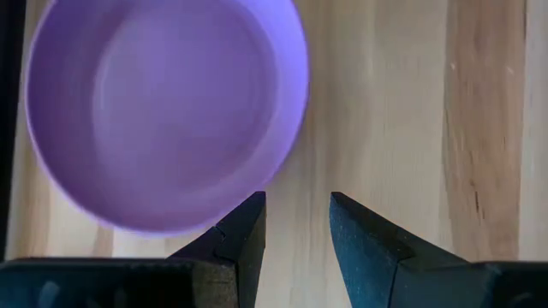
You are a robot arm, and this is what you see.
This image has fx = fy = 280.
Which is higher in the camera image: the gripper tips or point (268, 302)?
the gripper tips
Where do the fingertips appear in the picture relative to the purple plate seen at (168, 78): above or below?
below
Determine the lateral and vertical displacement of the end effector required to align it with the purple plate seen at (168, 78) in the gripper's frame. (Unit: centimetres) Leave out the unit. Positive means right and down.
[-9, -4]
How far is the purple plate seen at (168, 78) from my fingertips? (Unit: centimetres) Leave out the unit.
15
